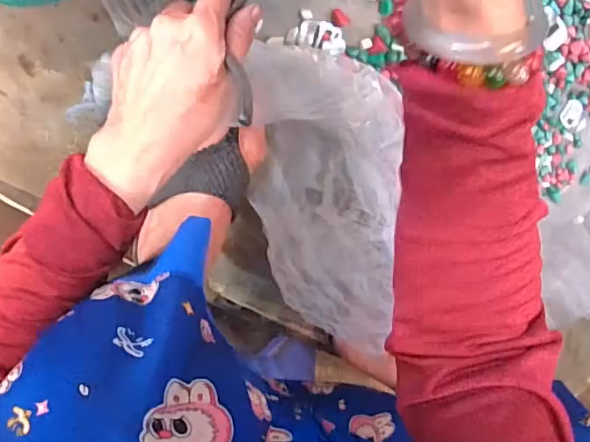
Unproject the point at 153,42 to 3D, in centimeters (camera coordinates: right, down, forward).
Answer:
(-8.0, -10.4, 29.4)

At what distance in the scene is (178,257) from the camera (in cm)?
29.0

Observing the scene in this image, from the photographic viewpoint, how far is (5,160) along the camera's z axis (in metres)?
0.48

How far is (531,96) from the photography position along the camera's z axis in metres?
0.20

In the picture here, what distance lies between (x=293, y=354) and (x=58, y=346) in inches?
17.85

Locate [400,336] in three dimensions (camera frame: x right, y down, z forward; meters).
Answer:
(0.064, 0.066, 0.303)

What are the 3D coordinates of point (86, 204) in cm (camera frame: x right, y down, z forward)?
(-11.1, -0.8, 27.3)

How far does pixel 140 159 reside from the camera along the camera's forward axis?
284 millimetres

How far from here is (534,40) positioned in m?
0.20

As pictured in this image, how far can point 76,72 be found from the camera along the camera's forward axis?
45.0 centimetres

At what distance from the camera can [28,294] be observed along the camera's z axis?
0.27 meters

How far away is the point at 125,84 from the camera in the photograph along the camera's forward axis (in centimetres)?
29.9

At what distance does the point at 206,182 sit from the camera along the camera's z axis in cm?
45.7
